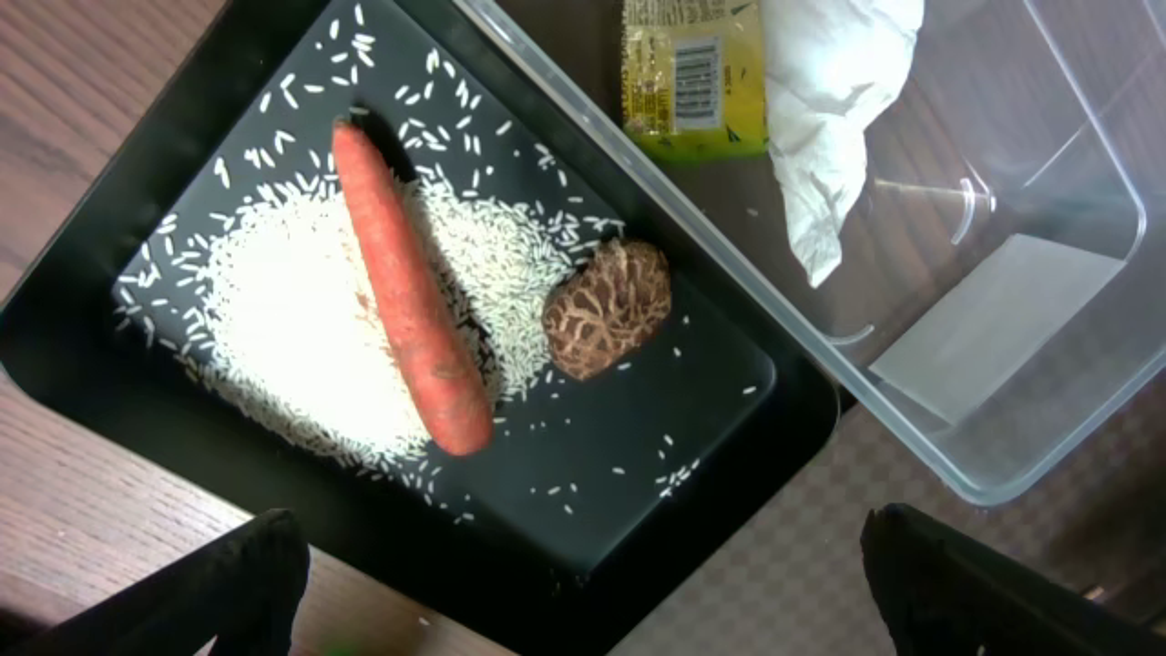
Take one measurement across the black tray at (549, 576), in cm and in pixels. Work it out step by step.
Real size ≈ 27.5 cm
Edges: (141, 124), (710, 549)
Apparent size = √((710 − 141)² + (549 − 124)²) = 710 px
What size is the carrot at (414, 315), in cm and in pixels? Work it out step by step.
Real size ≈ 13.2 cm
Edges: (333, 130), (474, 451)
Apparent size = √((474 − 333)² + (451 − 130)²) = 351 px
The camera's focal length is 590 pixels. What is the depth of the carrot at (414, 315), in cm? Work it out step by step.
Depth = focal length × real size / apparent size = 590 × 13.2 / 351 = 22.2 cm
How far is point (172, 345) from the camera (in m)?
0.234
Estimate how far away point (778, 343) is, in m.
0.277
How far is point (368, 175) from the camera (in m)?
0.208
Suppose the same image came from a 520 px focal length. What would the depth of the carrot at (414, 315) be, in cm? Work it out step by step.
Depth = focal length × real size / apparent size = 520 × 13.2 / 351 = 19.6 cm
